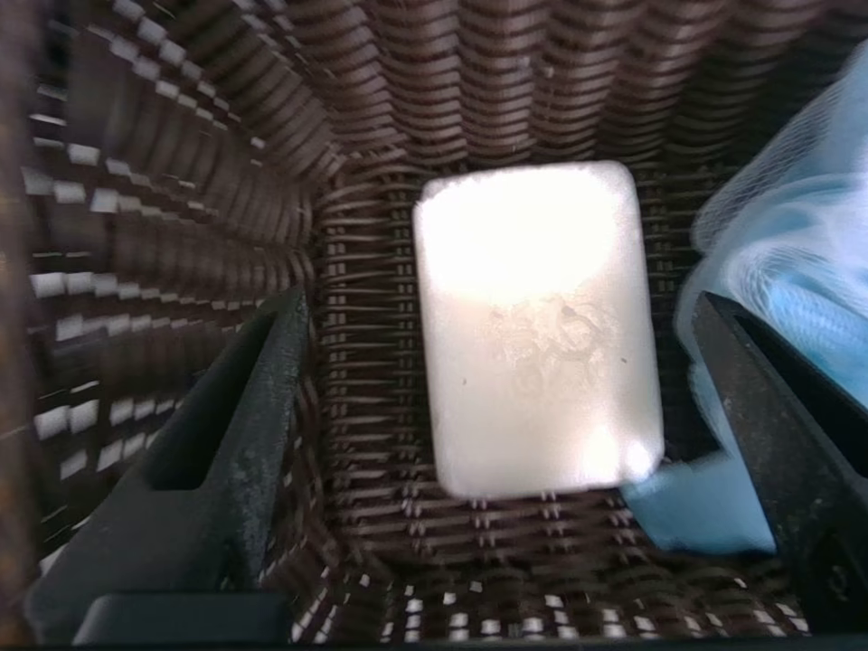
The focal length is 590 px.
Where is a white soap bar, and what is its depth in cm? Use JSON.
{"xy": [534, 331], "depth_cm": 18.2}
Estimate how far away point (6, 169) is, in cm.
9.8
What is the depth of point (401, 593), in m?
0.17
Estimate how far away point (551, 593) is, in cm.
17.0
